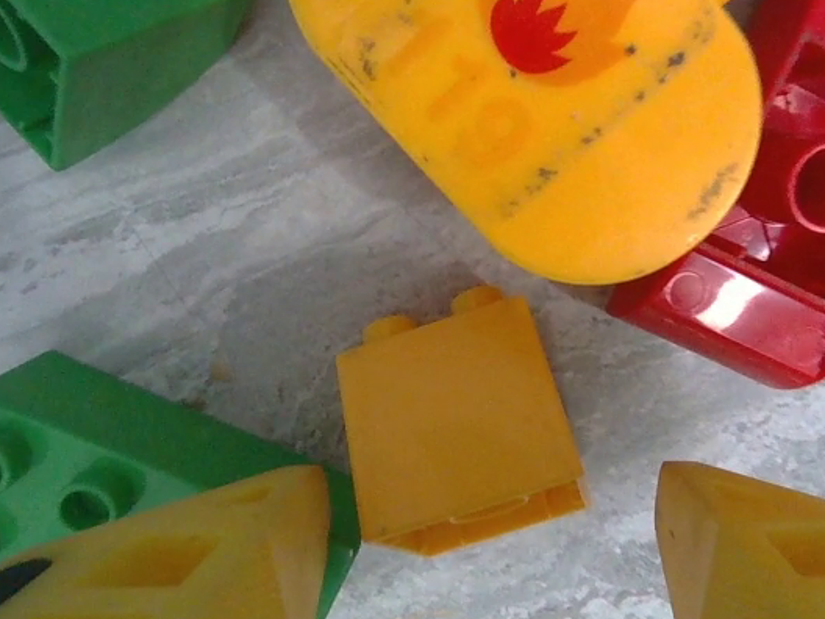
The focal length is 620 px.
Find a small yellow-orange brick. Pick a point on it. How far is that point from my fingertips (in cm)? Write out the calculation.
Where the fingertips would meet: pixel (489, 498), depth: about 9.3 cm
Small yellow-orange brick: pixel (460, 432), depth: about 8.7 cm
Forward = object depth - fingertip depth = 8.7 - 9.3 = -0.6 cm
Right of the fingertips: about -0.4 cm
Down from the fingertips: about -1.2 cm
Distance = sqrt(forward^2 + right^2 + down^2) = sqrt((-0.6)^2 + (-0.4)^2 + (-1.2)^2) = 1.4 cm
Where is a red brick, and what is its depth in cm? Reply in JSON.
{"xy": [817, 191], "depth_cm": 8.8}
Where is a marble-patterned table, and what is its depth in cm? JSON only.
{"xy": [210, 221], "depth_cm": 10.4}
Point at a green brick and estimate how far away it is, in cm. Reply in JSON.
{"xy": [83, 10], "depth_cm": 7.1}
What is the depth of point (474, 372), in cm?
9.0
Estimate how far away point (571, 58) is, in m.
0.070
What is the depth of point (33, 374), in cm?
9.9
